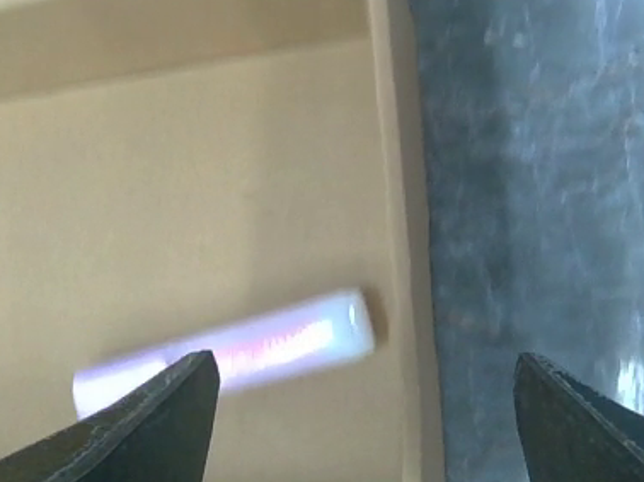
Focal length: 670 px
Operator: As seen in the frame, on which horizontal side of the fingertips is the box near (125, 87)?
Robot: left
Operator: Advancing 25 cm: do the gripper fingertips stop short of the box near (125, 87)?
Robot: no
